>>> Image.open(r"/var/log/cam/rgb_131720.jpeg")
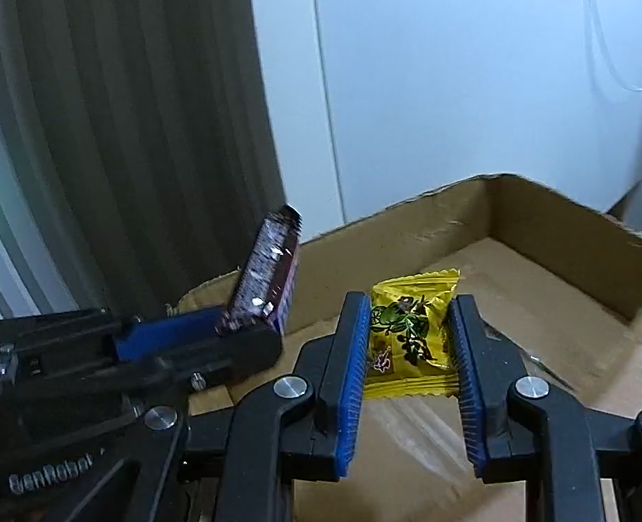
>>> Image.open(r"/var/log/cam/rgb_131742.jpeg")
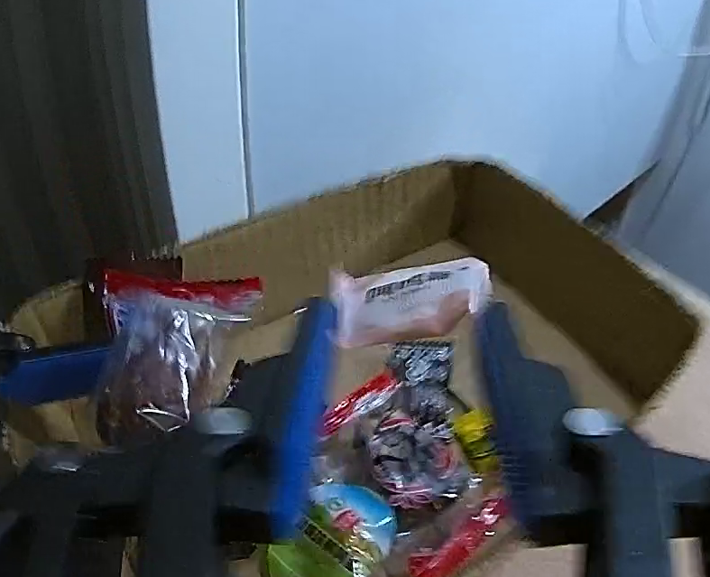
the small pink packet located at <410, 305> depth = 13 cm
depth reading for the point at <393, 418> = 22 cm
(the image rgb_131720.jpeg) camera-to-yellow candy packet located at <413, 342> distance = 11 cm
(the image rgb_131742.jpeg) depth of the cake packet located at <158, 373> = 15 cm
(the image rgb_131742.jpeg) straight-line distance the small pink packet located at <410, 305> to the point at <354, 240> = 17 cm
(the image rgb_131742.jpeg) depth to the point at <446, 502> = 20 cm
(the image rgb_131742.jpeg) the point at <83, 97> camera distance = 28 cm
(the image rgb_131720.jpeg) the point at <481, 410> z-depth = 7 cm
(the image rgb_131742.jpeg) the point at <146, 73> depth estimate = 18 cm
